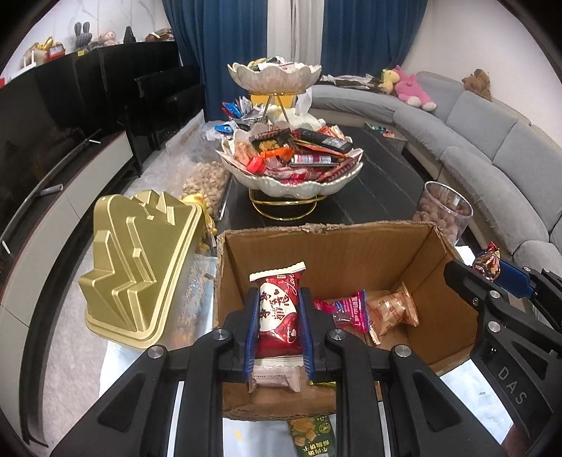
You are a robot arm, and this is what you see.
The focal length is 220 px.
The open cardboard box near x=327, y=242 is how far from the camera, in mm?
Answer: ~202 mm.
From this vantage point, how far off is the red snack packet near x=278, y=316, in mm?
Answer: ~103 mm.
Give the depth of the point at x=412, y=118 relative to the camera. (in mm)
Answer: ~1168 mm.
What is the direct line distance between the red snack packet near x=278, y=316 and the open cardboard box near x=327, y=242, in mm?
Answer: ~115 mm.
What is the depth separation between the point at x=436, y=165 and the point at x=374, y=88, the farther of the two, in mm?
Answer: ~524 mm.
For this image, is the point at x=208, y=257 less than 600 mm away from the camera? Yes or no?
Answer: Yes.
